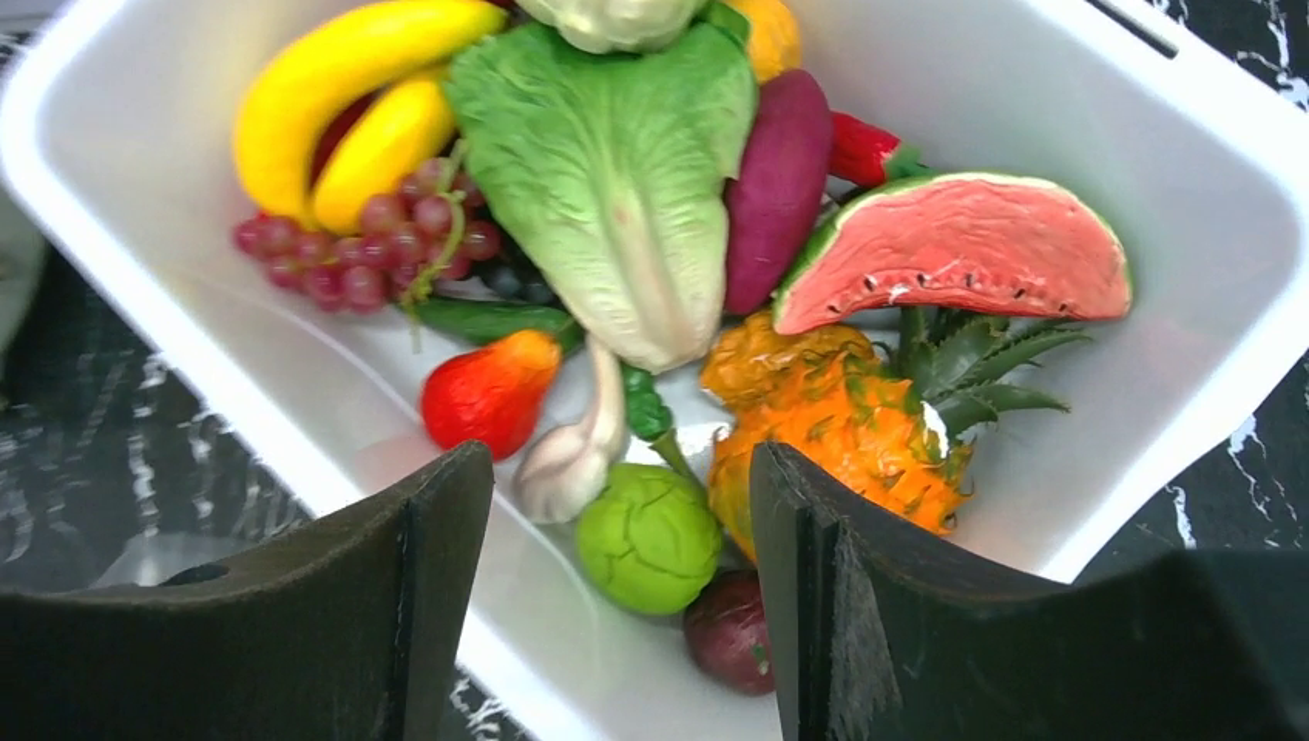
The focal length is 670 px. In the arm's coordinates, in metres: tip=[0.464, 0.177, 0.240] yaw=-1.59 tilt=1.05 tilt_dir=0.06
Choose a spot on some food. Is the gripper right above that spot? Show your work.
Food: at (618, 170)
Spot straight below the gripper: (678, 473)
Offset right in the picture ≈ -0.018 m
Offset up in the picture ≈ 0.124 m
Picture right, in the arm's axes = (cos(yaw), sin(yaw)) = (cos(-1.59), sin(-1.59)) = (-0.019, -1.000)
Picture up, in the arm's axes = (-sin(yaw), cos(yaw)) = (1.000, -0.019)
Move = offset right × picture right + offset up × picture up = -0.018 × (-0.019, -1.000) + 0.124 × (1.000, -0.019) = (0.124, 0.016) m
New position = tip + move = (0.464, 0.177) + (0.124, 0.016) = (0.588, 0.193) m
Distance to move = √(0.124² + 0.016²) = 0.125 m
Lined up (within 0.02 m)? 0.125 ≥ 0.02, so no
